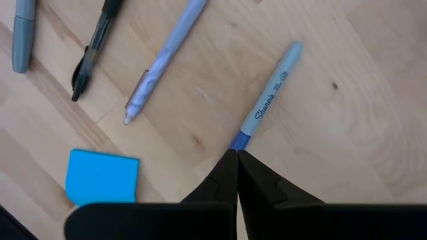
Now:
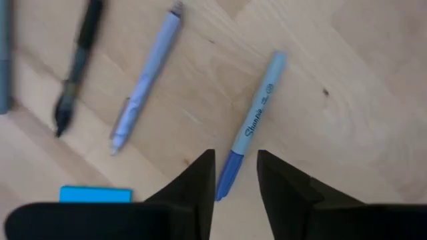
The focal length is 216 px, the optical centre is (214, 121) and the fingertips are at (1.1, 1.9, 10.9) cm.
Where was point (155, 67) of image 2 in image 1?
[177, 42]
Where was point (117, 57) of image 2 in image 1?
[139, 29]
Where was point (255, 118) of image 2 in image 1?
[266, 103]
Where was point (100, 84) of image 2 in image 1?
[121, 53]
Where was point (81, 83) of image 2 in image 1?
[102, 51]
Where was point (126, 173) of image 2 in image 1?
[136, 143]
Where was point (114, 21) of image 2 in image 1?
out of view
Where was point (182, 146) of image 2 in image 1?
[193, 123]
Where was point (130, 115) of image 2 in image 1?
[147, 87]
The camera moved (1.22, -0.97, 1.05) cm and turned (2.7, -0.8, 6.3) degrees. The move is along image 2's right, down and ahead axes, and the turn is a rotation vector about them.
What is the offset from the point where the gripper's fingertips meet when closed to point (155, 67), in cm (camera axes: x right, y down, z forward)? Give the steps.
Match in image 1: (177, 42)
Lens distortion: small
With the camera's turn undone = (177, 42) rotated by (-2.7, 0.8, -6.3) degrees = (173, 58)
Shift in x = 173 - 155 = 18 px
Pixels from centre = 173 - 214 = -41 px
Depth = (focal length · move right - pixels from centre · move ahead) / shift = (216 · 1.22 - (-41) · 1.05) / 18 = (263.52 - (-43.05)) / 18 = 306.57 / 18 = 17.0 cm
Right of the camera = (x - centre x) · depth / focal length = (155 - 214) · 17.0 / 216 = -4.6 cm
Down from the camera = (y - centre y) · depth / focal length = (67 - 121) · 17.0 / 216 = -4.2 cm
From the fingertips = (right, down, depth) - fingertips = (-4.6, -4.2, 17.0) - (1.1, 1.9, 10.9) = (-5.7, -6.1, 6.1) cm
Between the fingers? no
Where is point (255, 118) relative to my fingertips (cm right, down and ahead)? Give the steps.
Match in image 1: (266, 103)
Lens distortion: small
With the camera's turn undone = (266, 103) rotated by (-2.7, 0.8, -6.3) degrees = (267, 107)
Shift in x = 267 - 255 = 12 px
Pixels from centre = 267 - 214 = 53 px
Depth = (focal length · move right - pixels from centre · move ahead) / shift = (216 · 1.22 - 53 · 1.05) / 12 = (263.52 - 55.65) / 12 = 207.87 / 12 = 17.3 cm
Right of the camera = (x - centre x) · depth / focal length = (255 - 214) · 17.3 / 216 = 3.3 cm
Down from the camera = (y - centre y) · depth / focal length = (118 - 121) · 17.3 / 216 = -0.2 cm
From the fingertips = (right, down, depth) - fingertips = (3.3, -0.2, 17.3) - (1.1, 1.9, 10.9) = (2.2, -2.1, 6.4) cm
Between the fingers? no
